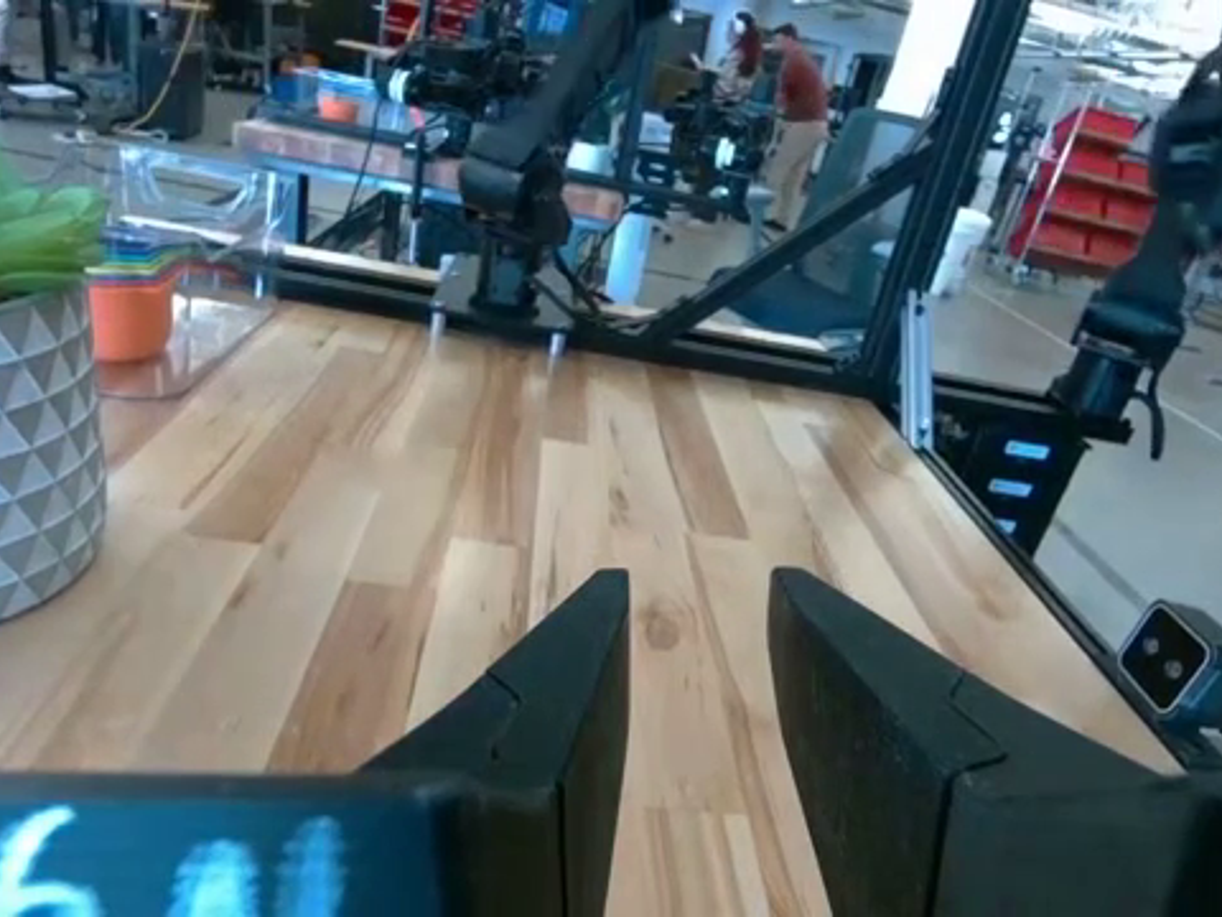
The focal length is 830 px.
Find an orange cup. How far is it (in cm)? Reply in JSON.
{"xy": [133, 309], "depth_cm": 53.0}
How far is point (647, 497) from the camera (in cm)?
53.1
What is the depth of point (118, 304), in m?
0.522
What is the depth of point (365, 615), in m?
0.371
